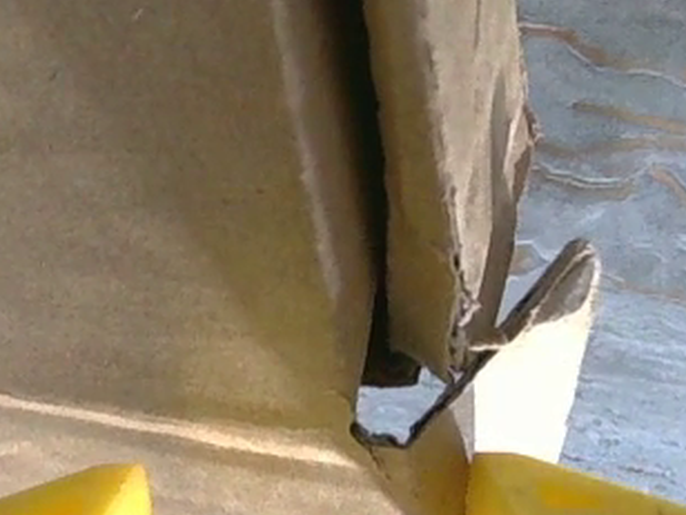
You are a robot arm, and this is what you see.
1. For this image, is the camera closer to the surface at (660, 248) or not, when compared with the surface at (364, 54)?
No.
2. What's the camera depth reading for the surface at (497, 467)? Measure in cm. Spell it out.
Nine centimetres.
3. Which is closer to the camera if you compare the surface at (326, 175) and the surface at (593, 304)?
The surface at (326, 175).
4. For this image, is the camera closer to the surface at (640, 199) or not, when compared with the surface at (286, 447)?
No.
